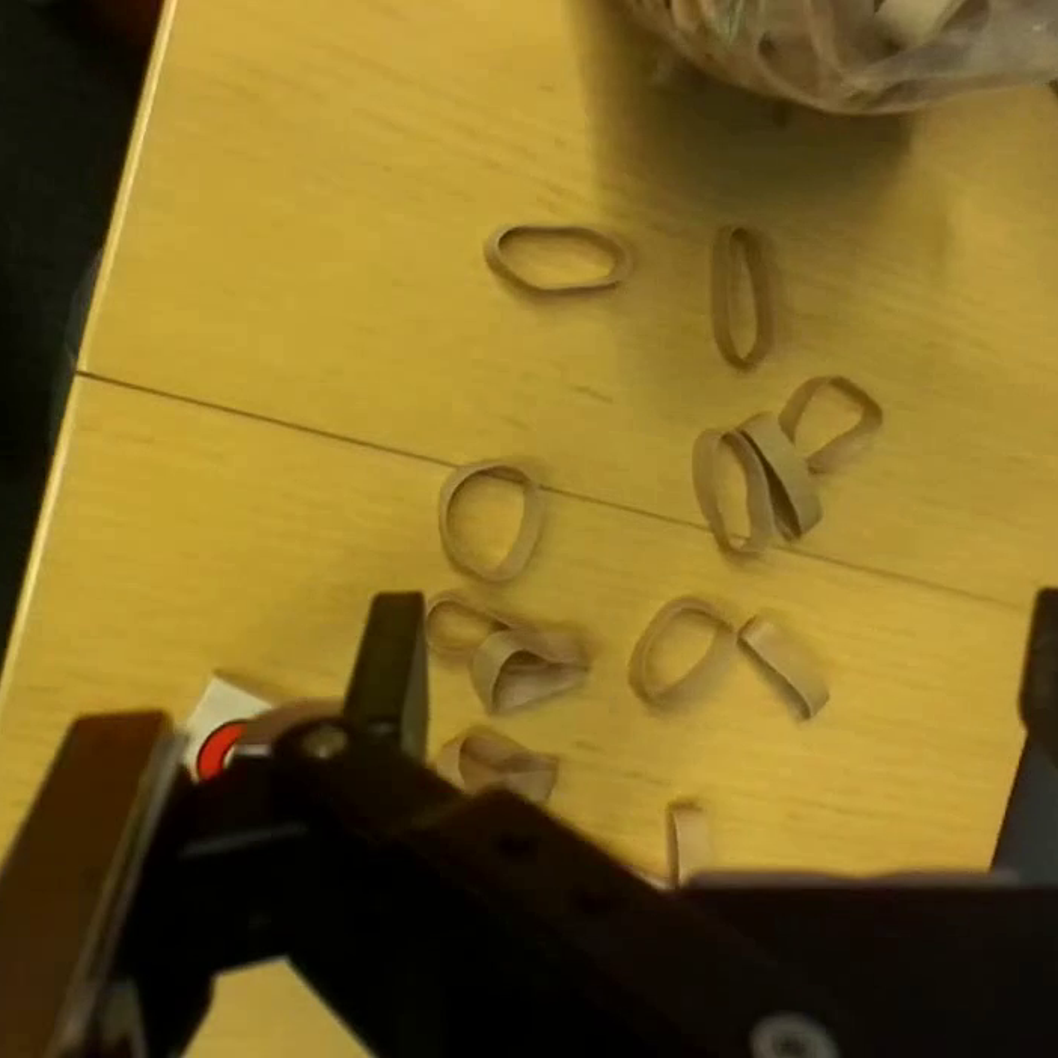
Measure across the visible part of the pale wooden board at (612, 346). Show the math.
Actual size ≈ 16.0 cm
Edges: (576, 493), (679, 79)
Apparent size = √((679 − 576)² + (493 − 79)²) = 427 px
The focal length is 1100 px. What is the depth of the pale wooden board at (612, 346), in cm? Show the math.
Depth = focal length × actual size / apparent size = 1100 × 16.0 / 427 = 41.2 cm
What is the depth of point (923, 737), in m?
0.514
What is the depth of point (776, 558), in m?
0.465
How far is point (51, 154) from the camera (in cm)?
99.9
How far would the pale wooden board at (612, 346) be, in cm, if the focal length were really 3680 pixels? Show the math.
Depth = focal length × actual size / apparent size = 3680 × 16.0 / 427 = 137.9 cm
